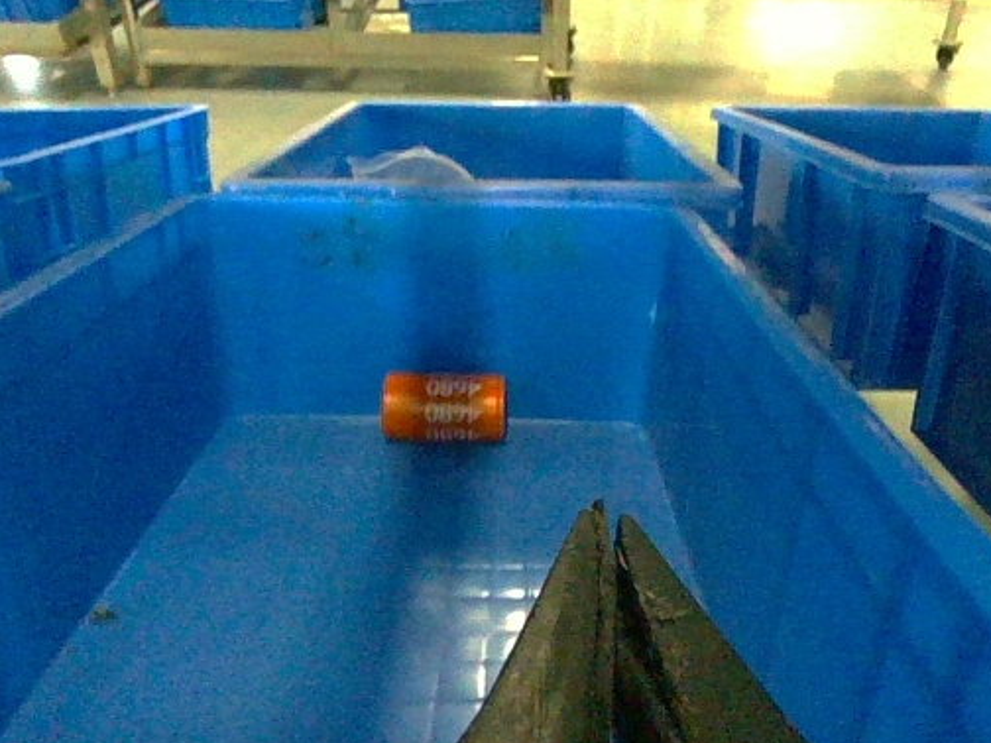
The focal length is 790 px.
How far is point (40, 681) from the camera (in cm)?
33.8
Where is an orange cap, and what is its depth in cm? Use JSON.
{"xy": [427, 407], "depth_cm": 50.7}
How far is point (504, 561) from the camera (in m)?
0.427
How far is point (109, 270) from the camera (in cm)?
38.6
